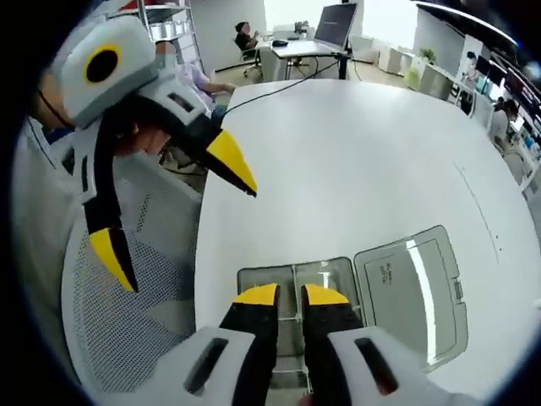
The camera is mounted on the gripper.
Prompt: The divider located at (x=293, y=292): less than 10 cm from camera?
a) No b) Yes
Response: a) No

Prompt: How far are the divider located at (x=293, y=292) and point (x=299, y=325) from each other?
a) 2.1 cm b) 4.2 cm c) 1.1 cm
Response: b) 4.2 cm

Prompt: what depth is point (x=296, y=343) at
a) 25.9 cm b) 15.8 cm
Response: b) 15.8 cm

